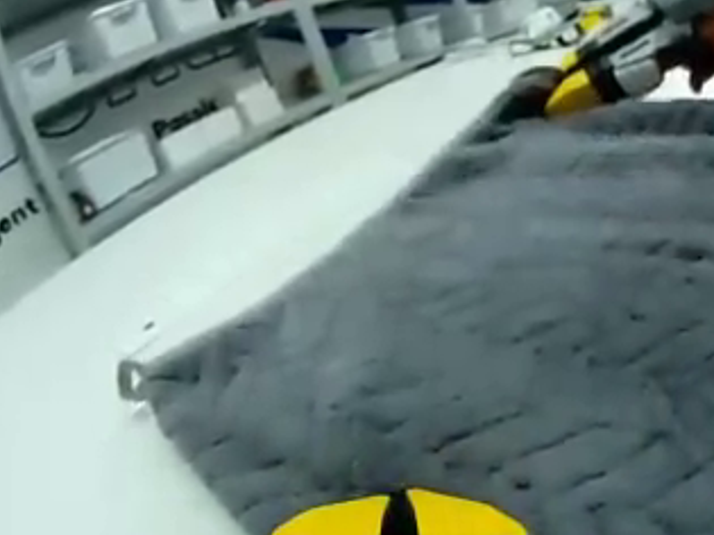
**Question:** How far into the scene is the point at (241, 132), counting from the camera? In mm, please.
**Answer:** Roughly 2489mm from the viewpoint.

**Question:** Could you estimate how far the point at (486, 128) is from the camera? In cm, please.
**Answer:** 37.7cm.

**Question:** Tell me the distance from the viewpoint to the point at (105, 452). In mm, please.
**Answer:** I'd estimate 211mm.

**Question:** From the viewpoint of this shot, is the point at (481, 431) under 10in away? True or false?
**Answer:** True.

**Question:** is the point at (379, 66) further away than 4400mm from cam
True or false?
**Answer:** False.

